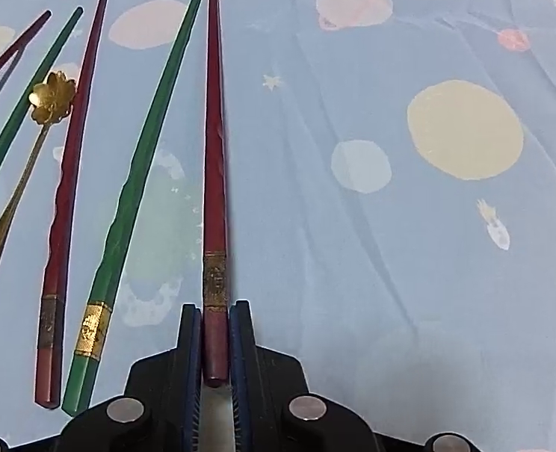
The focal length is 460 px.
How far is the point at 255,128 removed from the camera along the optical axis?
18.4cm

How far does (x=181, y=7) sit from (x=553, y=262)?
0.22 metres

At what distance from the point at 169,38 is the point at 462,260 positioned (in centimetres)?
17.5

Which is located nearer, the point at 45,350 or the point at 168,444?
the point at 168,444

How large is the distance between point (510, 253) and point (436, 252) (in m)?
0.03

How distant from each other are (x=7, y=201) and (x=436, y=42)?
213 millimetres

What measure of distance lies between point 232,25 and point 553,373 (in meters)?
0.21

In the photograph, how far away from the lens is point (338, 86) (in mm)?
193

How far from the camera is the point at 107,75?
0.21 m

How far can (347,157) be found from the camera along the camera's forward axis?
0.17 m

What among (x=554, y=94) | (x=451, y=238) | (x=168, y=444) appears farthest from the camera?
(x=554, y=94)

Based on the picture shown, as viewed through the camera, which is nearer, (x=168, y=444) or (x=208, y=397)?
(x=168, y=444)

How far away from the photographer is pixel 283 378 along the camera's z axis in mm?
88

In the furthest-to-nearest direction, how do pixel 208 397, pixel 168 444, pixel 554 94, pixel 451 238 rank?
pixel 554 94 → pixel 451 238 → pixel 208 397 → pixel 168 444

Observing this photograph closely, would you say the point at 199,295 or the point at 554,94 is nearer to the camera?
the point at 199,295

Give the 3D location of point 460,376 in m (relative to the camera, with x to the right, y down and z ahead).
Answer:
(0.057, 0.046, 0.130)

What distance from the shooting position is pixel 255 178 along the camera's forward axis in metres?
0.17

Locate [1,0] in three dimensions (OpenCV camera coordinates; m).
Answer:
(-0.202, -0.170, 0.271)

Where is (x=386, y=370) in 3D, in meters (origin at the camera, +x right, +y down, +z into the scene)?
(0.034, 0.044, 0.133)

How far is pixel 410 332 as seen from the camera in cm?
13.9

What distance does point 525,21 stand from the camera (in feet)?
0.70

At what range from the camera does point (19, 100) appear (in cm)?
20.7

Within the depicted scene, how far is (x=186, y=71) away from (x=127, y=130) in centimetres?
4.2
